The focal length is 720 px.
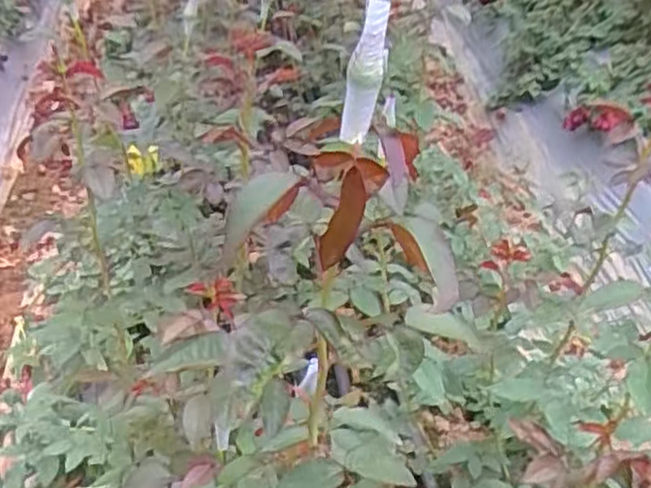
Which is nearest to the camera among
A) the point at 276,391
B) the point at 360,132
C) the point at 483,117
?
the point at 360,132

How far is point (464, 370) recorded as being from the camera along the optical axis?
85.4 cm

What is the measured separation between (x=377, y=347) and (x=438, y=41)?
2.42m

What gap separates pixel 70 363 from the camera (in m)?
1.32

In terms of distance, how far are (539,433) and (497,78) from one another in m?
2.14

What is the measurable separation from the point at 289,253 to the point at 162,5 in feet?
4.75

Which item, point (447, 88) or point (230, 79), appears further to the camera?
point (447, 88)

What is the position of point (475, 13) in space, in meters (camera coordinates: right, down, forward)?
(0.555, -0.851, 2.764)

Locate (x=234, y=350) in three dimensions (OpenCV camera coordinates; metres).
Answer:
(-0.039, 0.045, 0.304)

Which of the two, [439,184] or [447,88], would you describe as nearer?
[439,184]

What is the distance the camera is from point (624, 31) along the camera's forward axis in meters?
2.26

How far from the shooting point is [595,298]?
1.887 ft

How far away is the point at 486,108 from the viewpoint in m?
2.61

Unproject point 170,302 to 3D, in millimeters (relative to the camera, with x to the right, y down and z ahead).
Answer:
(-184, 70, 846)

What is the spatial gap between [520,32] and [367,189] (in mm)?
2338

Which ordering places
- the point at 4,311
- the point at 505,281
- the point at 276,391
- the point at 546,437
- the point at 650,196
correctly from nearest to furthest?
the point at 276,391, the point at 546,437, the point at 505,281, the point at 650,196, the point at 4,311

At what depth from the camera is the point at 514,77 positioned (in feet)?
8.22

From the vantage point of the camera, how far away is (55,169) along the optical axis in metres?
2.59

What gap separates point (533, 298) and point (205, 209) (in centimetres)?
50.1

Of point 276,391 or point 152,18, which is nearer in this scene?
point 276,391

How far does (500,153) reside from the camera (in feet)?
8.30

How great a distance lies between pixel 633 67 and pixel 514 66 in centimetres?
42.7

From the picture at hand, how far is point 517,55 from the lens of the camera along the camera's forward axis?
8.208 feet
